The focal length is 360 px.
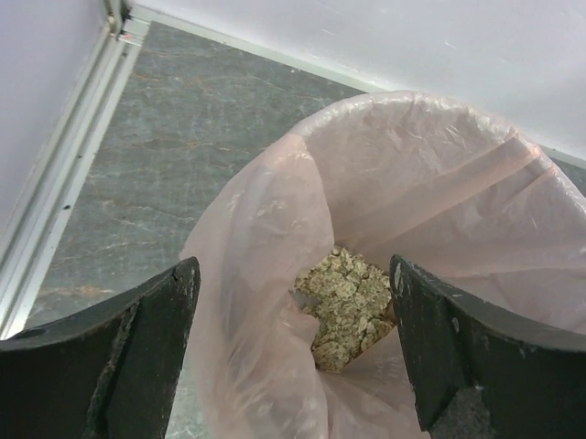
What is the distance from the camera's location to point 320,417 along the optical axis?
150 mm

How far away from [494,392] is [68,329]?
9.0 centimetres

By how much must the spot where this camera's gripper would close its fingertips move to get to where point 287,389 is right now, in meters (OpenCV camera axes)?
(-0.002, 0.052, 0.001)

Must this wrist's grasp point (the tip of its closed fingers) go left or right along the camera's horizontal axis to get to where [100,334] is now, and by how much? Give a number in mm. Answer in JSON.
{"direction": "left", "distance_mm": 40}

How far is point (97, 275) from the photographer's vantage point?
0.383 metres

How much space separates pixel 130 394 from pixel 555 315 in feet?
0.860

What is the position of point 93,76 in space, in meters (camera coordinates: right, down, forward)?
(-0.280, -0.197, 0.486)

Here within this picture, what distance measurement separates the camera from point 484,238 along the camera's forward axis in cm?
28.5

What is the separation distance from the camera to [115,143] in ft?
1.421

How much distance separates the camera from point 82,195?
1.327 feet

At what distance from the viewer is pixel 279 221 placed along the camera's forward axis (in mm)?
169

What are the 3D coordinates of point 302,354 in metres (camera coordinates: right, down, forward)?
(0.002, 0.062, 0.166)

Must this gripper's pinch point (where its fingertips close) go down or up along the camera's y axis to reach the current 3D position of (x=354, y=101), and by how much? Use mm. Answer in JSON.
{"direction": "up", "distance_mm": 87}

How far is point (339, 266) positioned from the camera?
1.414 feet

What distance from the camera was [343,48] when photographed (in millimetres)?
539

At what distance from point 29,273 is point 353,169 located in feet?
1.178

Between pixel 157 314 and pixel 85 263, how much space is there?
33.6cm

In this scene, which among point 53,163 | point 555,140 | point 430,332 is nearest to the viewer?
point 430,332

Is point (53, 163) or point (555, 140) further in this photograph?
point (555, 140)

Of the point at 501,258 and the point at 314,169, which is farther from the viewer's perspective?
the point at 501,258

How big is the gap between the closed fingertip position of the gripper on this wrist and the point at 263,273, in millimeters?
21

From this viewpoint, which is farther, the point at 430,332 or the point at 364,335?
the point at 364,335

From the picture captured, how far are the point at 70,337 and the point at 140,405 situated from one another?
0.035m

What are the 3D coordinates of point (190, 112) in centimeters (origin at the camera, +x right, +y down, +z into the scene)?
(-14.3, -14.2, 47.3)

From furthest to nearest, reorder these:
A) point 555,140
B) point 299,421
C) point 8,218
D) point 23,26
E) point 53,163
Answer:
point 555,140 > point 53,163 > point 8,218 > point 23,26 > point 299,421

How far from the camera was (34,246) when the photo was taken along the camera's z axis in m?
0.392

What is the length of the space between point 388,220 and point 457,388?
257 mm
